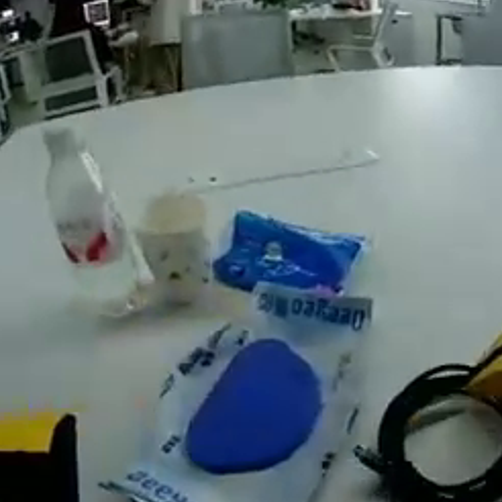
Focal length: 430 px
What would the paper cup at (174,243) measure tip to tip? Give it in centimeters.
9.7

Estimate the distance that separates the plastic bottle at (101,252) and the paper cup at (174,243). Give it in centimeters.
6.2

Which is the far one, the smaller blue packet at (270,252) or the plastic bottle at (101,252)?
smaller blue packet

